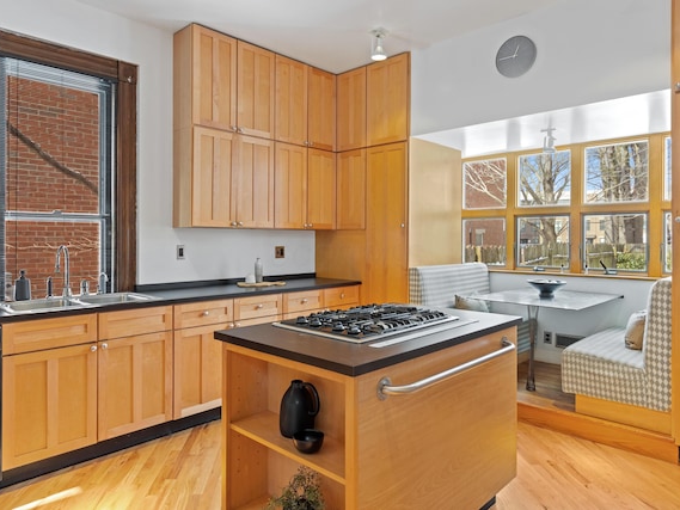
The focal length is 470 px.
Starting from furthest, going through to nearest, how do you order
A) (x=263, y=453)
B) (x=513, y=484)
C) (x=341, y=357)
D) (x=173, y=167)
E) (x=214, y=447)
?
(x=173, y=167) → (x=214, y=447) → (x=513, y=484) → (x=263, y=453) → (x=341, y=357)

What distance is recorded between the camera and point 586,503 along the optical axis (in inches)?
89.2

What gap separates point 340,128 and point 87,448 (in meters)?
3.25

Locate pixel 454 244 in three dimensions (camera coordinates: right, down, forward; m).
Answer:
(1.13, -0.11, 4.60)

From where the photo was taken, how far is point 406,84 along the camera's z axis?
155 inches

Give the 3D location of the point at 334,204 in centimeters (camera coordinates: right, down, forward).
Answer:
(-6, -48, 449)

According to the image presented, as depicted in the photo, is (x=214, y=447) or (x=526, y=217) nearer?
(x=214, y=447)

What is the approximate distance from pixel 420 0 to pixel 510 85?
35.5 inches

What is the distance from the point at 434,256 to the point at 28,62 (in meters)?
3.36

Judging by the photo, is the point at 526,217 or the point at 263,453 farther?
the point at 526,217

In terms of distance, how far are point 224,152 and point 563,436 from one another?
3.11 meters

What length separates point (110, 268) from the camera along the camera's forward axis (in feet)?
11.0

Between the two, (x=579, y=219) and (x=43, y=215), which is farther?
(x=579, y=219)

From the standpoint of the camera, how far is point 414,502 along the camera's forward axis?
165 centimetres

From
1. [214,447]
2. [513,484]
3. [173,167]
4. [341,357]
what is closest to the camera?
[341,357]

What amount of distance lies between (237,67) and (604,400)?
3512 mm

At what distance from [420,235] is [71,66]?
9.46 ft

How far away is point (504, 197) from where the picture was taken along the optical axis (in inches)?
185

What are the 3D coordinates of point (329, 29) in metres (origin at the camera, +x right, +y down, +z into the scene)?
(-0.08, -1.70, 3.51)

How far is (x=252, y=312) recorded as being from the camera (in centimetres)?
343

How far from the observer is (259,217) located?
3.88 metres

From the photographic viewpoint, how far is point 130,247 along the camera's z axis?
3.39 m

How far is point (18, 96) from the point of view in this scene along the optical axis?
297cm
